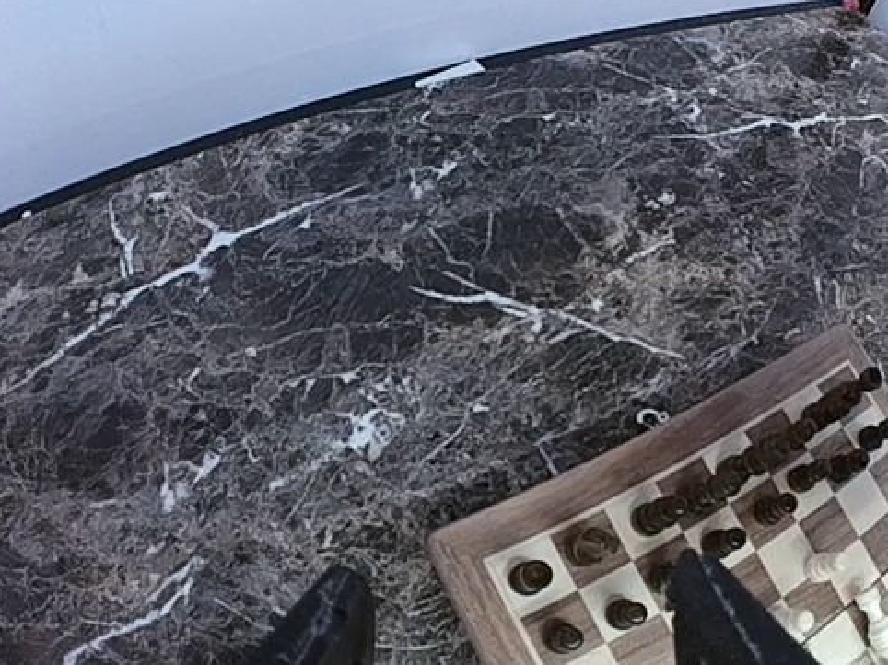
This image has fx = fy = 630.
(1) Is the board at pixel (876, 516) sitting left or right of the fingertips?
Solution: right
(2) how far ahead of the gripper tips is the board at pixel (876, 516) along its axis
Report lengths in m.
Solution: 0.152 m
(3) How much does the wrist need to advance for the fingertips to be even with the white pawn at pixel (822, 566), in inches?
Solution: 4.9 in
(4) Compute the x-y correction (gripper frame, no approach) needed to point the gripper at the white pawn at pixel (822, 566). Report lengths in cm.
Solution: 16.0 cm right; 17.2 cm down
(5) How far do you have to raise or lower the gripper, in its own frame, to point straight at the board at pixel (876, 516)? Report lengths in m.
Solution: 0.171 m down
